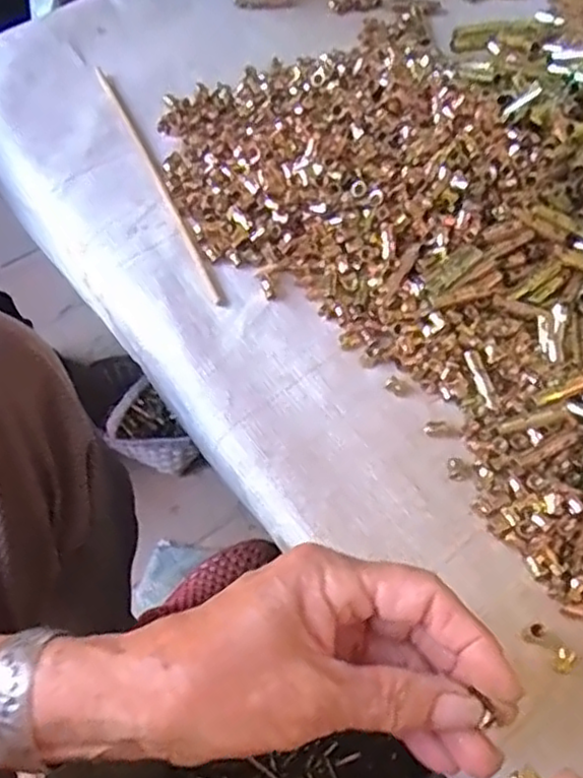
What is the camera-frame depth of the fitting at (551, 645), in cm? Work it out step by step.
Opposite edges: (528, 625), (572, 669)
Actual size across the line of sight: about 3.1 cm
Size in pixels = sqrt((572 - 528)^2 + (669 - 625)^2) = 62 px
Focal length: about 720 px
Distance from the camera = focal length * actual size / size in pixels = 720 * 3.1 / 62 = 36.0 cm
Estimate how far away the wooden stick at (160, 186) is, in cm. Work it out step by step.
Opposite edges: (100, 69), (222, 305)
Actual size across the line of sight: about 17.9 cm
Size in pixels = sqrt((222 - 100)^2 + (305 - 69)^2) = 266 px
Distance from the camera = focal length * actual size / size in pixels = 720 * 17.9 / 266 = 48.5 cm
